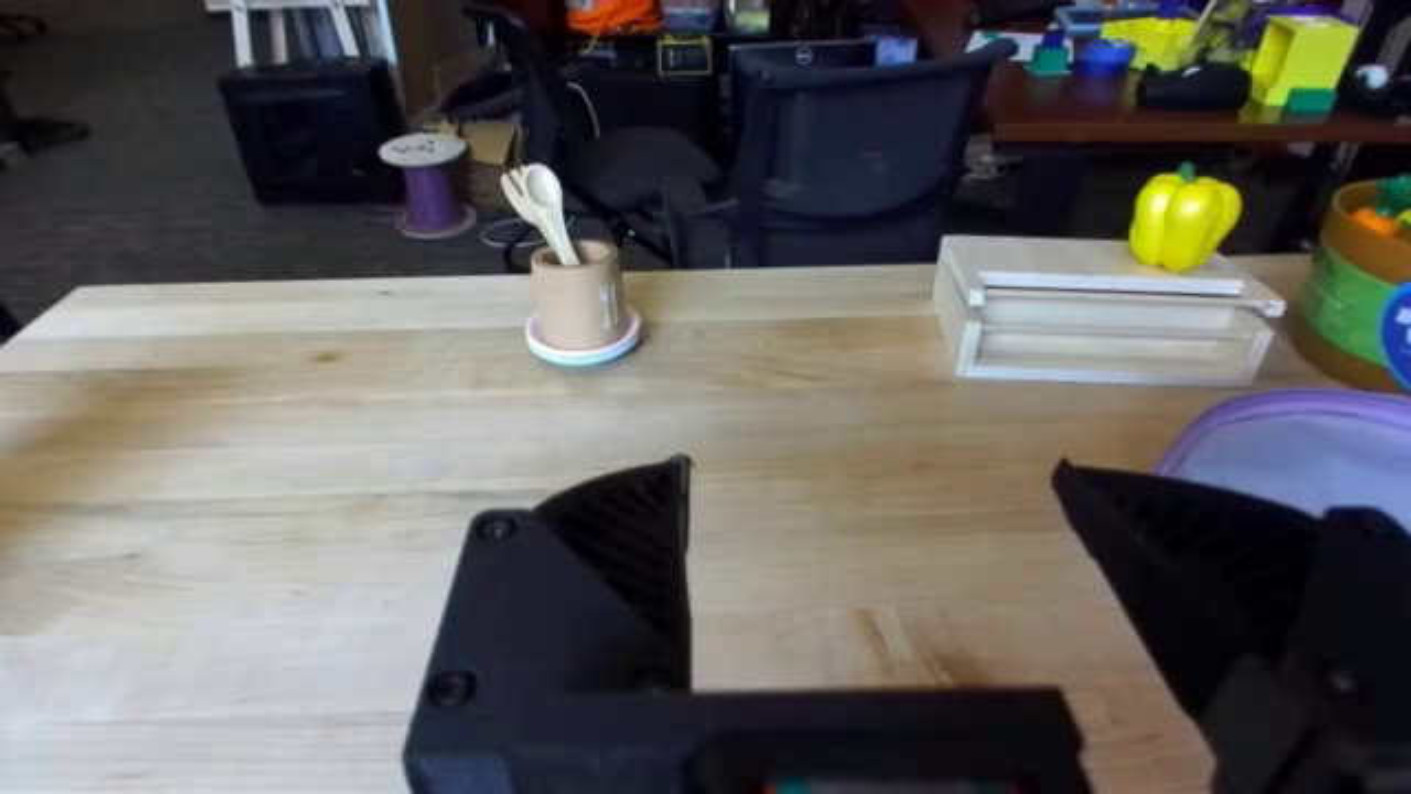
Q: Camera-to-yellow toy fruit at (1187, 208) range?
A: 50.1 cm.
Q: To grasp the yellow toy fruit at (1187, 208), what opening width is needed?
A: 5.6 cm.
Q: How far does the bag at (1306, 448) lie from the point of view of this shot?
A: 34.1 cm.
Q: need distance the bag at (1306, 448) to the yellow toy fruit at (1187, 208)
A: 21.8 cm.
